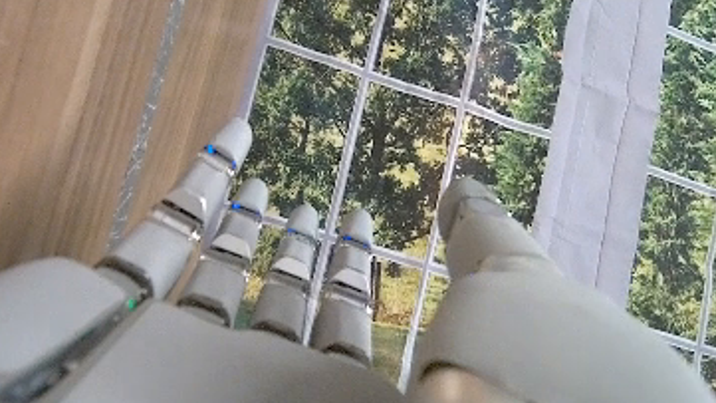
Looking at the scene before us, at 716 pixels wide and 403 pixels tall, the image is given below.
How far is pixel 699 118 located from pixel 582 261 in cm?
26.5

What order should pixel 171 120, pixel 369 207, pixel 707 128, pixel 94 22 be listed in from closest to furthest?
pixel 94 22, pixel 171 120, pixel 369 207, pixel 707 128

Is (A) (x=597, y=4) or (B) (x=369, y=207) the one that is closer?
(B) (x=369, y=207)

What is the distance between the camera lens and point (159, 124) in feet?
0.936

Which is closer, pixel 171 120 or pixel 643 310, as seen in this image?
pixel 171 120

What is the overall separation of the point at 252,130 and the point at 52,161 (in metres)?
0.364

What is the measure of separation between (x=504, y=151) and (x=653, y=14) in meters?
0.301

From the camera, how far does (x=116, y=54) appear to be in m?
0.209

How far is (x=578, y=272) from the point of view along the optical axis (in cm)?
60.9

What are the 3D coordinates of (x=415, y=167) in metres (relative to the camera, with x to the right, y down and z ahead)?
(0.069, -0.038, 0.576)

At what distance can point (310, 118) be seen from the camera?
1.814 ft

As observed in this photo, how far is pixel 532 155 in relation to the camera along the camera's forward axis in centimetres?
61.5

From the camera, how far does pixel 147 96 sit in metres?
0.257

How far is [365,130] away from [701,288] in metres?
0.497

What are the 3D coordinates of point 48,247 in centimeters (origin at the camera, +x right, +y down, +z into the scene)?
(-14.0, 1.9, 18.6)

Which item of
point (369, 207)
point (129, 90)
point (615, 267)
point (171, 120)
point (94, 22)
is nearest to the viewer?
point (94, 22)

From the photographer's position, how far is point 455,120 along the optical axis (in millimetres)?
596

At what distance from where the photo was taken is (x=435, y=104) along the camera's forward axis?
0.593m

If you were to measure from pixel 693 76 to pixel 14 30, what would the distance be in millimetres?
808

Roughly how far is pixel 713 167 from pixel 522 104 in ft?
0.951

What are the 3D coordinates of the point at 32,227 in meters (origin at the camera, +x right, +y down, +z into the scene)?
(-0.135, 0.010, 0.170)

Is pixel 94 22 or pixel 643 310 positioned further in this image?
pixel 643 310

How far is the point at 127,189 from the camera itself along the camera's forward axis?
25.9 centimetres
